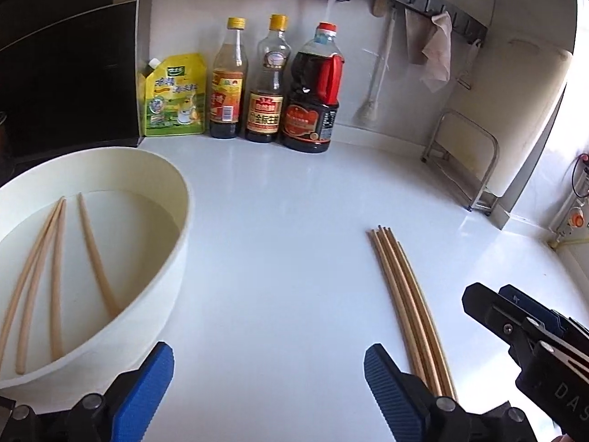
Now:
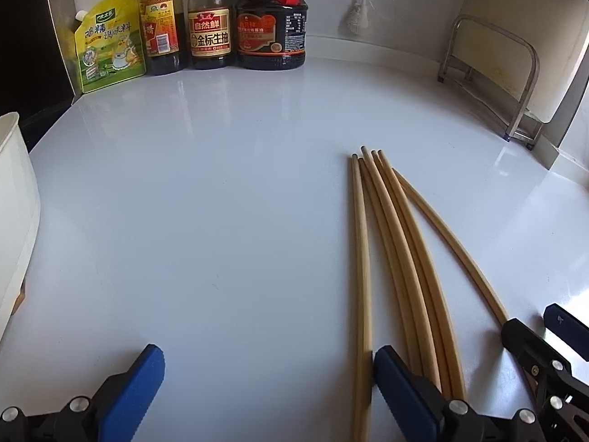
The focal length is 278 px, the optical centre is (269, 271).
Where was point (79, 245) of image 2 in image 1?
[219, 265]
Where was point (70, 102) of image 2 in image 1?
[136, 142]
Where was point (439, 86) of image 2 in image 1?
[423, 166]
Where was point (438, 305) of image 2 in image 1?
[421, 307]
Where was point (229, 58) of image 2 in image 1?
[274, 136]
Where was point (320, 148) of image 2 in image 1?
[353, 223]
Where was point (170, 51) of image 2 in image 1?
[231, 121]
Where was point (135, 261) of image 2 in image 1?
[268, 279]
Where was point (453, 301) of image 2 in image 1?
[428, 307]
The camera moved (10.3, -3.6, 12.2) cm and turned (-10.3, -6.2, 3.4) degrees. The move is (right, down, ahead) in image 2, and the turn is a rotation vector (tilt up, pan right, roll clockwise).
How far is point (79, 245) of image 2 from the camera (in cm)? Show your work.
Match in image 1: (219, 265)
Lens distortion: too large to triangulate
Estimated depth: about 15.2 cm
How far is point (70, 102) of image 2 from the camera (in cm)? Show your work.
Match in image 1: (136, 142)
Lens distortion: too large to triangulate
Estimated depth: about 30.8 cm
